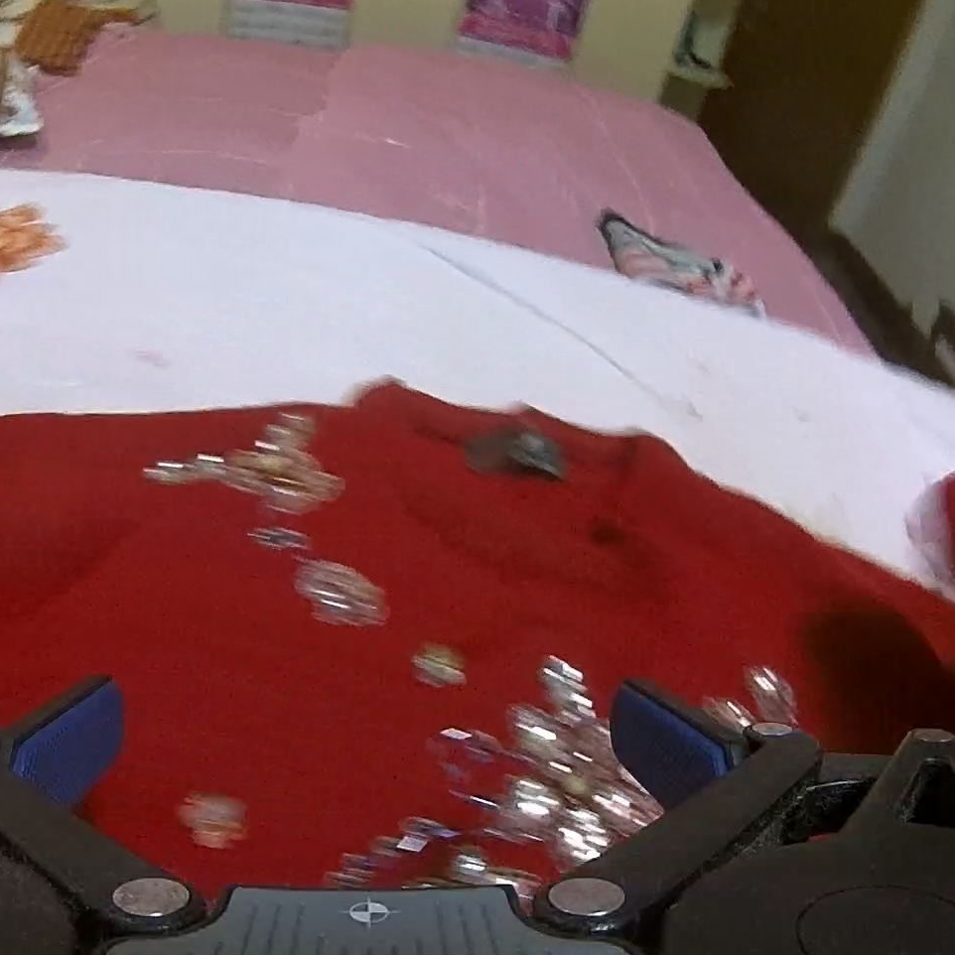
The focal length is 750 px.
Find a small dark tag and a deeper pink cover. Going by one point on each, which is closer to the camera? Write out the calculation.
Small dark tag: pixel (514, 455), depth ≈ 30.9 cm
Deeper pink cover: pixel (370, 117), depth ≈ 119.7 cm
Compare the depths: 30.9 < 119.7
Answer: small dark tag
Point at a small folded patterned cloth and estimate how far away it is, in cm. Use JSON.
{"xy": [673, 261], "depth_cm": 99.6}
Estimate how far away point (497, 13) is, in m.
2.032
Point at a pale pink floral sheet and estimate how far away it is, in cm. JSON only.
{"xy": [132, 296], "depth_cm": 35.3}
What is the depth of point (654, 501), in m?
0.298
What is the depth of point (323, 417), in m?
0.307
